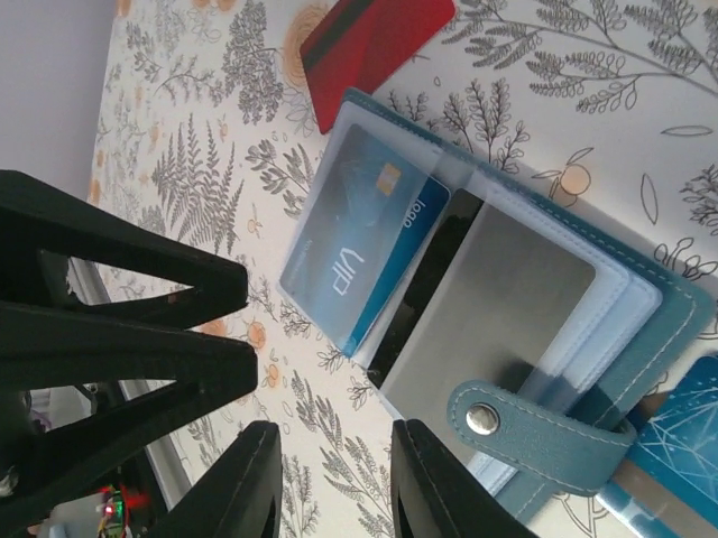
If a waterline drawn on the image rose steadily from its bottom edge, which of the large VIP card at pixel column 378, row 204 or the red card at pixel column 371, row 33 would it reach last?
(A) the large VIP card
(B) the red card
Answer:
B
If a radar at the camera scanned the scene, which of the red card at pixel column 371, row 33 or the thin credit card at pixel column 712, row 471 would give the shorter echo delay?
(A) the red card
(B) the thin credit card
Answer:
B
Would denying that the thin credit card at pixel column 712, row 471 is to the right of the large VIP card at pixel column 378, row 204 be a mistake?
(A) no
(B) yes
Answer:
B
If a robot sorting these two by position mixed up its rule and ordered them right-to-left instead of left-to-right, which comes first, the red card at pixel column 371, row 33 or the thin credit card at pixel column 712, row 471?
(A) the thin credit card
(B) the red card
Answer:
A
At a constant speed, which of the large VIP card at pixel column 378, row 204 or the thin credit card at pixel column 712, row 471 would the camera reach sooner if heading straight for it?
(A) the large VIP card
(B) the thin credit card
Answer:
B
